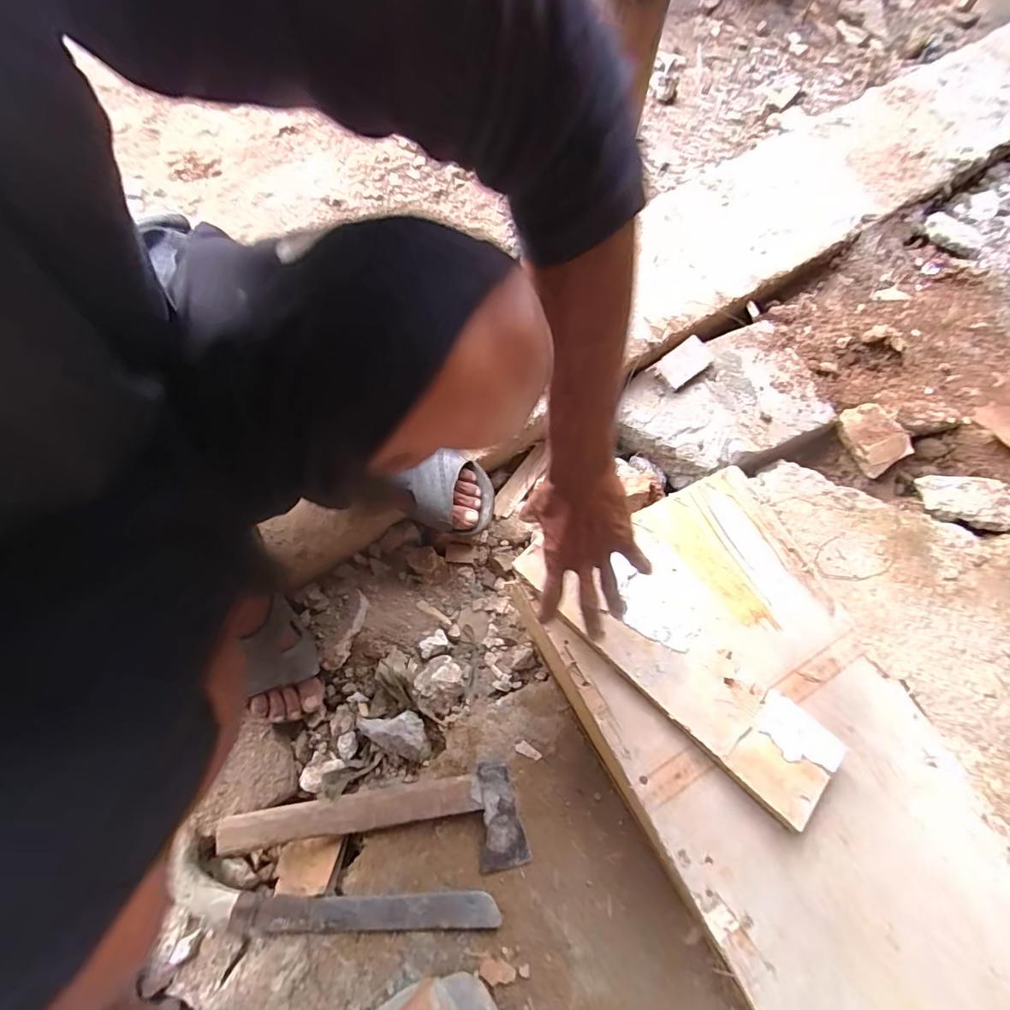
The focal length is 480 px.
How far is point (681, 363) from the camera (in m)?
0.730
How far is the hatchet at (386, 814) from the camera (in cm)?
52.0
